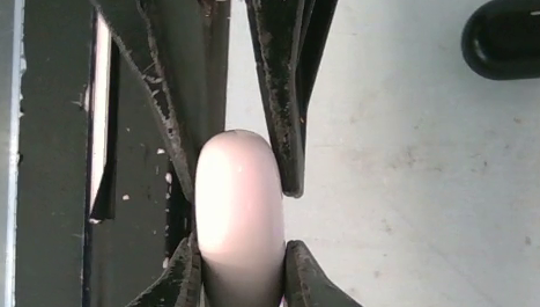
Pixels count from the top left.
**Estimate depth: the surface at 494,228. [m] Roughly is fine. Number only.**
0.26

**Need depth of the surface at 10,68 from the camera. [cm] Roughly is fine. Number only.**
35

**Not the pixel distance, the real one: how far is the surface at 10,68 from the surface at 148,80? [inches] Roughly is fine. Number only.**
11

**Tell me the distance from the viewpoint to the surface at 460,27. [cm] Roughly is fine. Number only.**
27

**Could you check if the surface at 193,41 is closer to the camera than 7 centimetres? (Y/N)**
N

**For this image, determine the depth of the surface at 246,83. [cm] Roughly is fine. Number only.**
30

